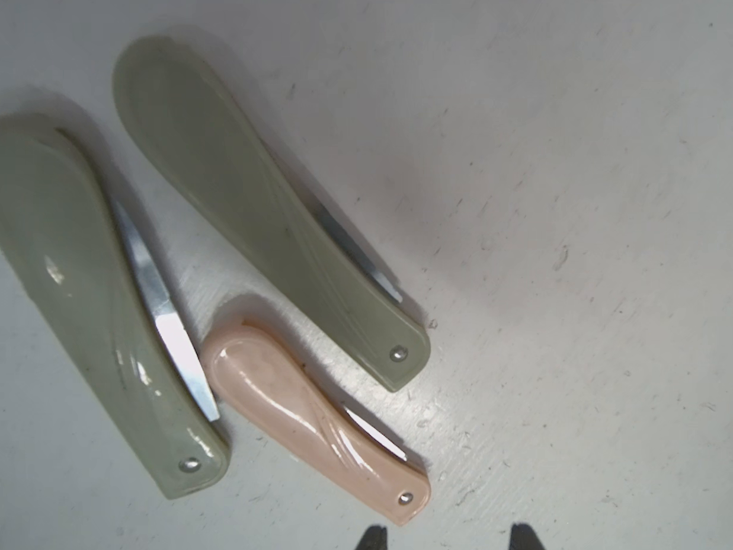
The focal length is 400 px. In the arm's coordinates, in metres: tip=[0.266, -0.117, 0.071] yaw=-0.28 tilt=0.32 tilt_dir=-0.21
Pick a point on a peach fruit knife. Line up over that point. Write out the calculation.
Peach fruit knife: pixel (319, 421)
Spot straight below the gripper: (370, 389)
Error right in the image ≈ -0.019 m
Error up in the image ≈ -0.002 m
Image right, in the arm's axes = (cos(yaw), sin(yaw)) = (cos(-0.28), sin(-0.28)) = (0.961, -0.276)
Image up, in the arm's axes = (-sin(yaw), cos(yaw)) = (0.276, 0.961)
Move = error right × image right + error up × image up = -0.019 × (0.961, -0.276) + (-0.002) × (0.276, 0.961) = (-0.019, 0.003) m
Goal = tip + move = (0.266, -0.117) + (-0.019, 0.003) = (0.247, -0.114) m
Length of the move = √((-0.019)² + 0.003²) = 0.019 m
Lined up already (within 0.02 m)? 0.019 < 0.02, so yes
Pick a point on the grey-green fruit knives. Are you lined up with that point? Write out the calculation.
Grey-green fruit knives: pixel (90, 310)
Spot straight below the gripper: (370, 389)
Error right in the image ≈ -0.069 m
Error up in the image ≈ 0.042 m
Image right, in the arm's axes = (cos(yaw), sin(yaw)) = (cos(-0.28), sin(-0.28)) = (0.961, -0.276)
Image up, in the arm's axes = (-sin(yaw), cos(yaw)) = (0.276, 0.961)
Move = error right × image right + error up × image up = -0.069 × (0.961, -0.276) + 0.042 × (0.276, 0.961) = (-0.055, 0.059) m
Goal = tip + move = (0.266, -0.117) + (-0.055, 0.059) = (0.211, -0.058) m
Length of the move = √((-0.055)² + 0.059²) = 0.081 m
Lined up (within 0.02 m)? 0.081 ≥ 0.02, so no
